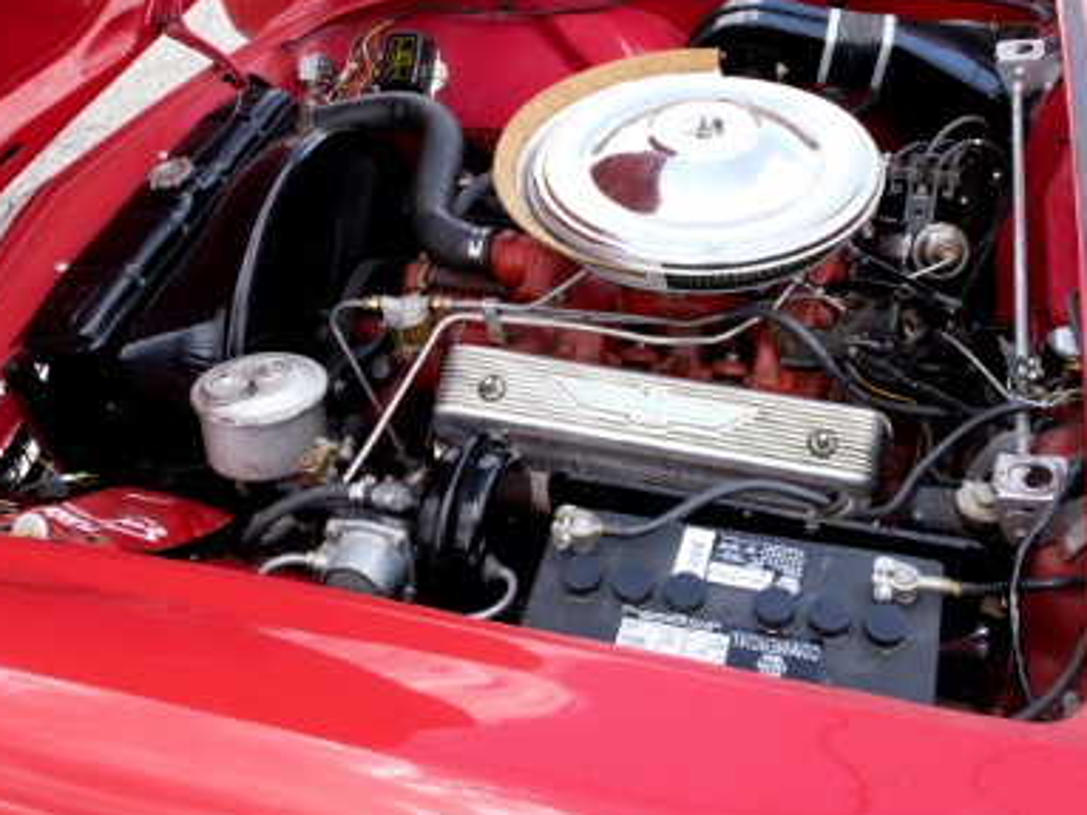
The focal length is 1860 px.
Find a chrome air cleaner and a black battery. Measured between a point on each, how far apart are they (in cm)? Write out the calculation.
Chrome air cleaner: pixel (696, 180), depth ≈ 150.4 cm
Black battery: pixel (747, 606), depth ≈ 127.7 cm
Difference across the image ≈ 30.5 cm
Depth difference = 150.4 − 127.7 = 22.7 cm
Total distance = √(difference across the image² + depth difference²) = √(30.5² + 22.7²) = 38.0 cm
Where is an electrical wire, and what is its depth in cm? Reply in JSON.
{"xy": [1020, 569], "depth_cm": 127.3}
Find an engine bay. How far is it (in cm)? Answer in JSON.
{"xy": [611, 327], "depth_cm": 155.0}
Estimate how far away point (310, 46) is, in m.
2.005
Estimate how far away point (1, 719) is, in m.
1.160
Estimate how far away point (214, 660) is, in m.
1.178
